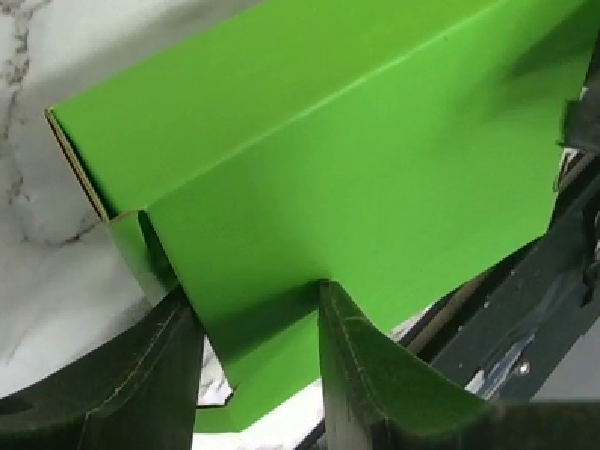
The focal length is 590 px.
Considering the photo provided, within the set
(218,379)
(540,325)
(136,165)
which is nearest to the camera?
(136,165)

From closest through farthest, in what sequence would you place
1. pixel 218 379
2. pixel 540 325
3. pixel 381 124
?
pixel 381 124 < pixel 218 379 < pixel 540 325

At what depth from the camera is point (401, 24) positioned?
4.51 inches

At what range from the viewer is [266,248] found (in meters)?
0.126

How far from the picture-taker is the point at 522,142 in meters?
0.159

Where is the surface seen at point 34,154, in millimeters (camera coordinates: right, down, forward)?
(-67, -18, 146)

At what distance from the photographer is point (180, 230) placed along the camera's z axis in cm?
10.8

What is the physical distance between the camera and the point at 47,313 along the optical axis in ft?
0.535

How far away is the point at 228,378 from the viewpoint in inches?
5.97

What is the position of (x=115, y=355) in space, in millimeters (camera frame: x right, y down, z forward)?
(-29, 21, 93)

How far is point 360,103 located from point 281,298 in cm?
5.3

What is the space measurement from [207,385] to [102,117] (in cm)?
13.3

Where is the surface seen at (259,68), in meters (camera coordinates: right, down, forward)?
(-0.008, -0.029, 0.109)

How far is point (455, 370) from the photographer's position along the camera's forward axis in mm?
333

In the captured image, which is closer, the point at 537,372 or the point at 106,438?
the point at 106,438

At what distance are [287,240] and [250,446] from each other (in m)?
0.140

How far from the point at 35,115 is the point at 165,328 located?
0.072 meters

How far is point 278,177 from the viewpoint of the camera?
11.4 cm

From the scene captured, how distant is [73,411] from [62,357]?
0.112 metres

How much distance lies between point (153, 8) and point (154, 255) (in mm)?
75

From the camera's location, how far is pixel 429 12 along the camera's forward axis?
11.6cm

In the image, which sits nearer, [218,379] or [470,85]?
[470,85]

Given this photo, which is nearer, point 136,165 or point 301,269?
point 136,165
